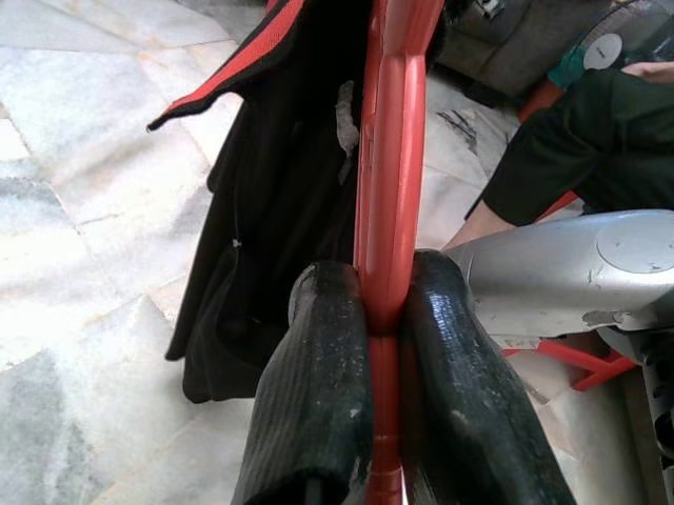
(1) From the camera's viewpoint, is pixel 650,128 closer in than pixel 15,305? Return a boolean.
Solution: true
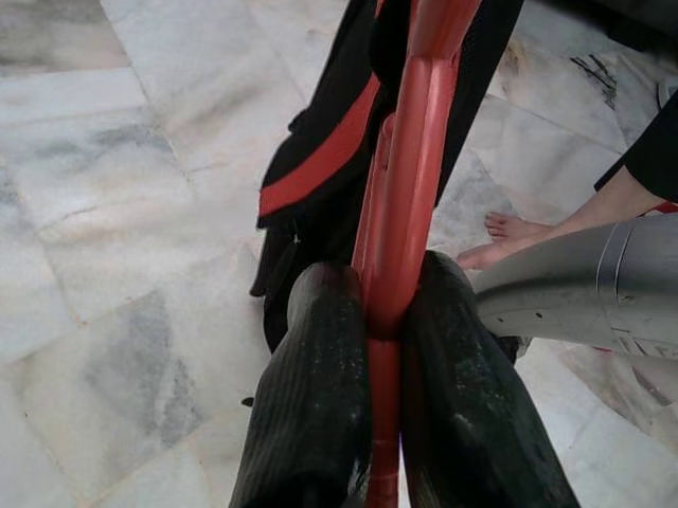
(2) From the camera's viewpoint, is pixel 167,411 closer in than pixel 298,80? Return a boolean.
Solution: true
